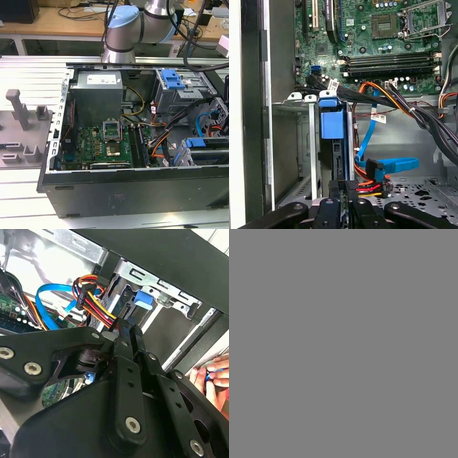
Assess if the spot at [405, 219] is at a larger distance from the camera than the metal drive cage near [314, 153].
no
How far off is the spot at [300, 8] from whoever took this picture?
338 mm or so.
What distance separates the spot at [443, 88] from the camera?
Somewhere near 310 mm.
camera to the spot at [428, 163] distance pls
Roughly 331 mm from the viewpoint.
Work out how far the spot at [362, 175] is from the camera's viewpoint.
Depth: 239 mm.
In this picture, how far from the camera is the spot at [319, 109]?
Roughly 189 mm.
